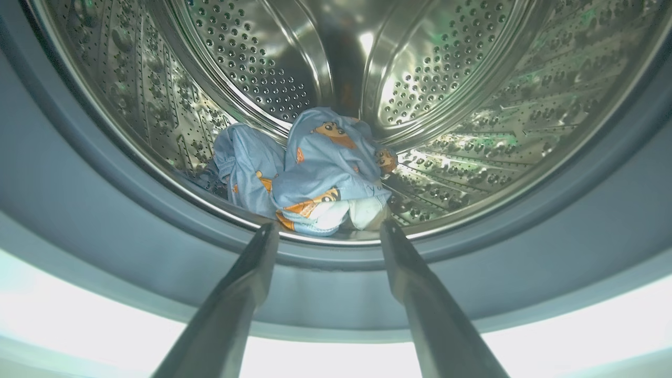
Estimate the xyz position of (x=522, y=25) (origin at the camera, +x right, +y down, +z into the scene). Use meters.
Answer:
(0.242, -0.205, 0.315)

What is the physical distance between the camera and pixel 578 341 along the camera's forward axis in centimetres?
16.3

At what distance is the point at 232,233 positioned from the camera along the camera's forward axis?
0.20 metres

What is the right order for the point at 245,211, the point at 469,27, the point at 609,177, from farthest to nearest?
the point at 469,27, the point at 245,211, the point at 609,177

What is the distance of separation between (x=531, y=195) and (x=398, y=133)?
0.28m

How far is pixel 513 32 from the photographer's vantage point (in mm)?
324

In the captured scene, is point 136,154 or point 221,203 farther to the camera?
point 221,203

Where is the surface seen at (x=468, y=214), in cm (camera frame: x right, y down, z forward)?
(10.6, 2.4, 20.1)

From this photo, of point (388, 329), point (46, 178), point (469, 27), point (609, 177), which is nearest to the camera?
point (46, 178)

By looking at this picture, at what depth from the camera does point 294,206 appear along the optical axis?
201 millimetres

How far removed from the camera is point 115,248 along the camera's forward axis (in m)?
0.12

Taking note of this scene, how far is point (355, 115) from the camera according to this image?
1.313 feet

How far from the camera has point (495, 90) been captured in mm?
349

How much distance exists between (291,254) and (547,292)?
0.17m

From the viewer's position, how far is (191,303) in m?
0.15

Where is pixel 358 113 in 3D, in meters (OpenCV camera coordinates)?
(0.038, -0.111, 0.398)

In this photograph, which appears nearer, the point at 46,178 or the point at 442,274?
the point at 46,178

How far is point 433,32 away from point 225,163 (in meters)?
0.32

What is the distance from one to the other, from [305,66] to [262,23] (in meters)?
0.07

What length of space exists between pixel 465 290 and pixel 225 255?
16.5cm

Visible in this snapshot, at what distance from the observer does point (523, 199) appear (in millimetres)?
171

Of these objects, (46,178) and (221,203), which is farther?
(221,203)

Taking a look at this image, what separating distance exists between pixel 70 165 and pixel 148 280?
2.64 inches
